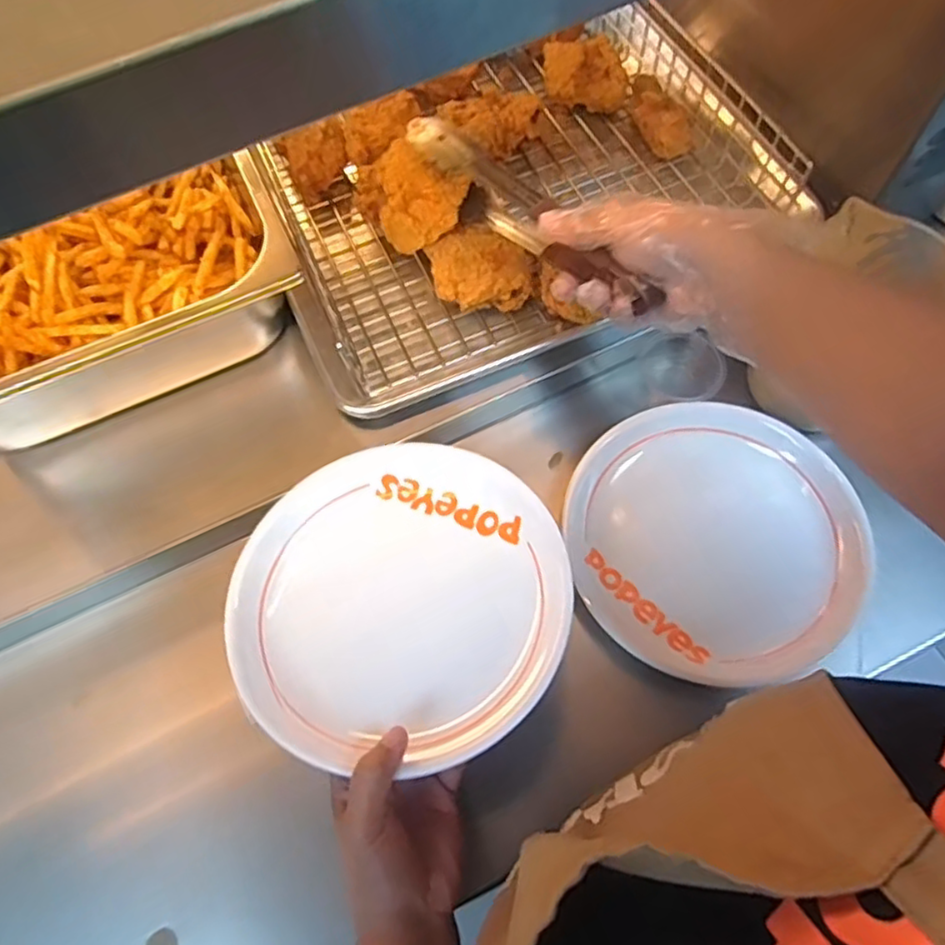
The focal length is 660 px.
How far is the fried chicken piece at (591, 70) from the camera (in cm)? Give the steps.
Endpoints: (543, 74), (627, 74)
True size ≈ 8.4 cm
Size in the image = 627 − 543 = 84 px
Distance from the camera = focal length × true size / size in the image = 660 × 8.4 / 84 = 66.0 cm
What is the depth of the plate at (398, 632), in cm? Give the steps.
Endpoints: (224, 610), (574, 610)
True size ≈ 23.5 cm
Size in the image = 574 − 224 = 350 px
Distance from the camera = focal length × true size / size in the image = 660 × 23.5 / 350 = 44.3 cm
